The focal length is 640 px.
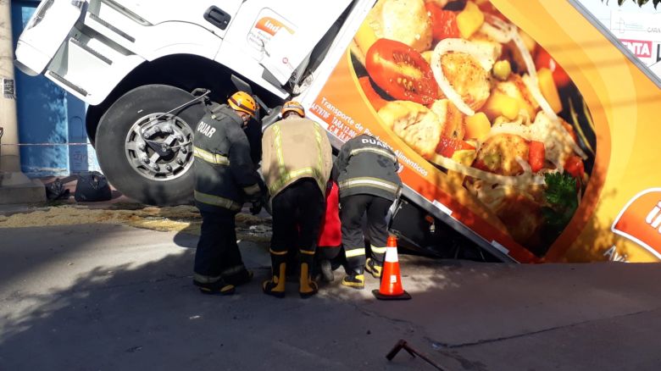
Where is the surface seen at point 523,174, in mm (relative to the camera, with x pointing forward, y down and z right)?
(5516, -99, 1667)

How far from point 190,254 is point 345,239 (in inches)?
53.6

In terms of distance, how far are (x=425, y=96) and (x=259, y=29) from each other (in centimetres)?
144

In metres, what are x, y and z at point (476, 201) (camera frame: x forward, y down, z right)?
(5.46, 0.13, 1.25)

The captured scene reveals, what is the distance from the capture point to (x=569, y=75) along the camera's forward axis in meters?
5.39

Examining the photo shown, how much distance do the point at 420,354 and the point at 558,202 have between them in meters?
2.79

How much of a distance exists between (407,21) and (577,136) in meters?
1.82

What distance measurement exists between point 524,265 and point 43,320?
3.98 meters

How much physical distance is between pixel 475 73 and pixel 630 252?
2335 mm

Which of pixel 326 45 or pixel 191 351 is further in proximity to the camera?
pixel 326 45

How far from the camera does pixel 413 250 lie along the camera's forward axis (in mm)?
6043

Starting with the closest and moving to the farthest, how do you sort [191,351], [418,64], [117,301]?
[191,351] → [117,301] → [418,64]

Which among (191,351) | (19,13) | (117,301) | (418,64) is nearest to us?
(191,351)

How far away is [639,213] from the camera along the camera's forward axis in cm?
585

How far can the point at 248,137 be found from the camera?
206 inches

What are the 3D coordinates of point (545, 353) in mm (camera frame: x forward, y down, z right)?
(3715, 980, 1251)

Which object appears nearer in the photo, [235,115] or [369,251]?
[235,115]

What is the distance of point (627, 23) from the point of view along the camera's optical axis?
2003 centimetres

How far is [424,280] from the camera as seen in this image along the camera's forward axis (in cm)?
524

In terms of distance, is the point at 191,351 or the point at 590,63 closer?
the point at 191,351

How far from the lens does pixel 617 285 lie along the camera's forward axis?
17.4 ft

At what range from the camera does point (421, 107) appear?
5.19m

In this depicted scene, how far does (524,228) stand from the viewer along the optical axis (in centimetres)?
566
